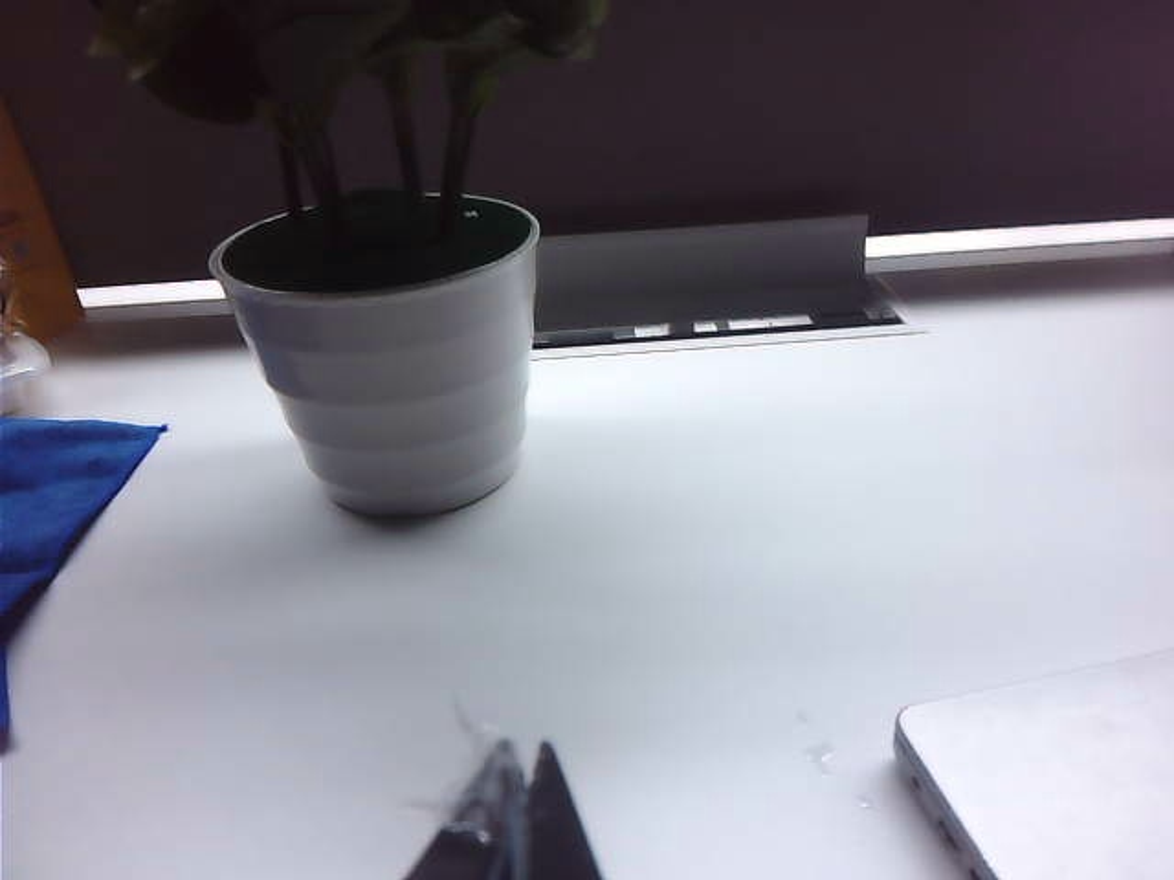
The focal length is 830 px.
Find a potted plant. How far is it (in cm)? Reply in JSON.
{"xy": [386, 303], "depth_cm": 36.3}
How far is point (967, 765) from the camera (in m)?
0.275
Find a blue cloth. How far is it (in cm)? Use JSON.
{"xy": [63, 468], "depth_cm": 49.9}
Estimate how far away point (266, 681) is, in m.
0.355
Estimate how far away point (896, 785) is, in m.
0.295
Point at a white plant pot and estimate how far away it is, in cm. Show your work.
Location: (397, 384)
Edge pixels: (265, 377), (528, 354)
Size in the image = √((528 - 265)² + (377 - 354)²) = 264 px
Actual size ≈ 12.9 cm
Depth = focal length × actual size / size in the image = 830 × 12.9 / 264 = 40.6 cm
